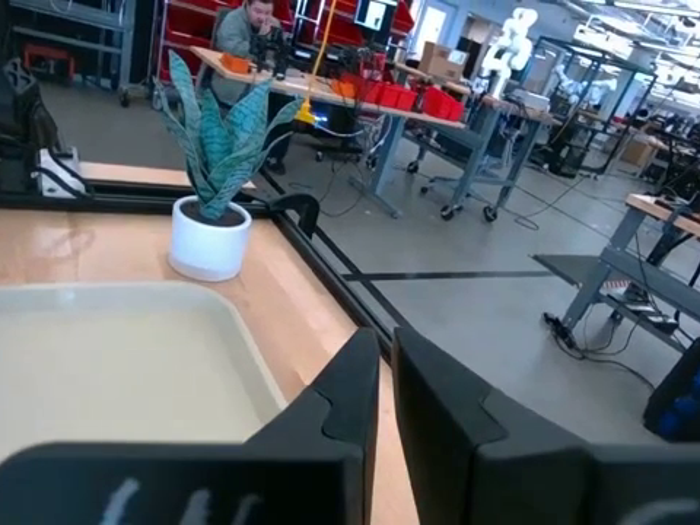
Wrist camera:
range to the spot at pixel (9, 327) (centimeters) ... 40.3
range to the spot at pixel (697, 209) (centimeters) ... 218.8
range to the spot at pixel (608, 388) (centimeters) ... 217.8
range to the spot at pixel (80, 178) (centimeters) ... 62.5
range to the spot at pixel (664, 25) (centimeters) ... 465.0
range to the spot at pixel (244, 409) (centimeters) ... 40.1
